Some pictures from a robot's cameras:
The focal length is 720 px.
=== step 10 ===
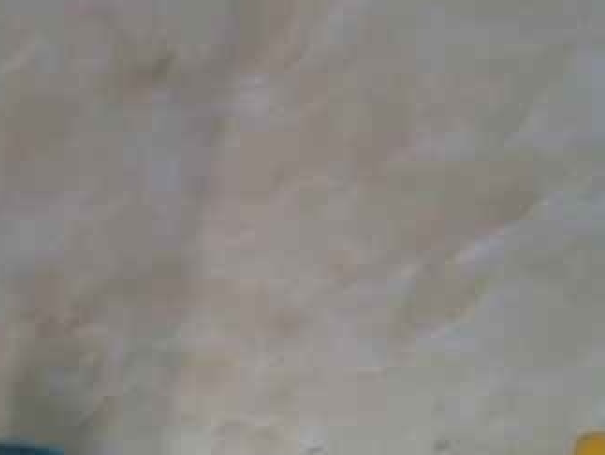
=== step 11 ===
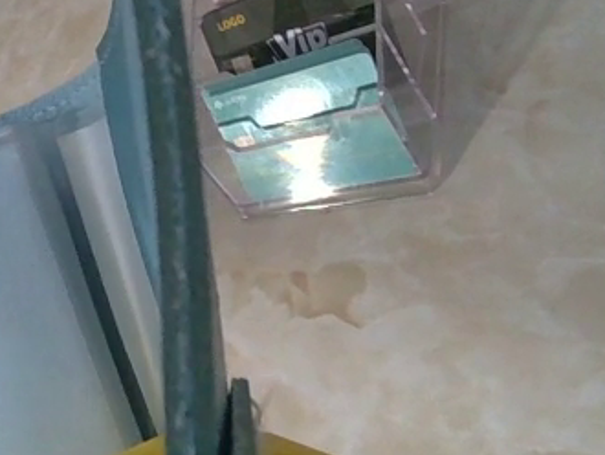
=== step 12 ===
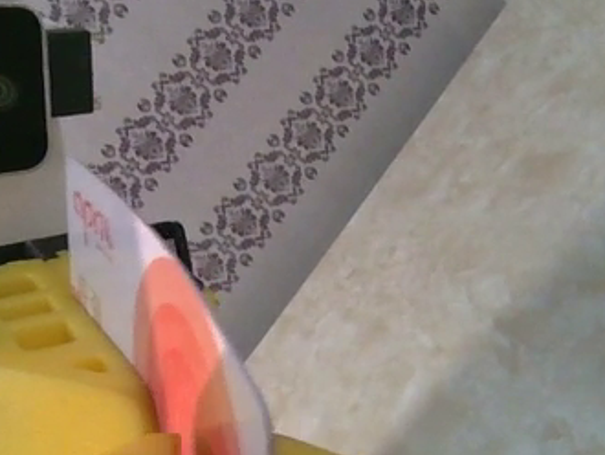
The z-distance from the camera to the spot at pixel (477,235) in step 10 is 7.6 inches.
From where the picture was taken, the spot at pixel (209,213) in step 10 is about 8.5 inches away.
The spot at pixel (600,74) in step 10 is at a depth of 7.6 inches.
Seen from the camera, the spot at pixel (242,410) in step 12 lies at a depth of 3.0 inches.
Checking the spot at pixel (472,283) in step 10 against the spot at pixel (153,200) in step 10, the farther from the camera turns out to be the spot at pixel (153,200) in step 10.
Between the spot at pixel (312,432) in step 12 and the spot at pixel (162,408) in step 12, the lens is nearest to the spot at pixel (162,408) in step 12.
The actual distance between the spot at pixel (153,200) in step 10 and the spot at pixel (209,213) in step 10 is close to 0.8 inches.
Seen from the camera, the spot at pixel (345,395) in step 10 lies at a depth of 7.7 inches.
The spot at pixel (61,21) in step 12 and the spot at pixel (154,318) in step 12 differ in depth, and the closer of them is the spot at pixel (154,318) in step 12.
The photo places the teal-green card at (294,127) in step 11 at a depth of 12.3 inches.
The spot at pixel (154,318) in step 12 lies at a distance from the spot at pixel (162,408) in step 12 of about 0.6 inches.
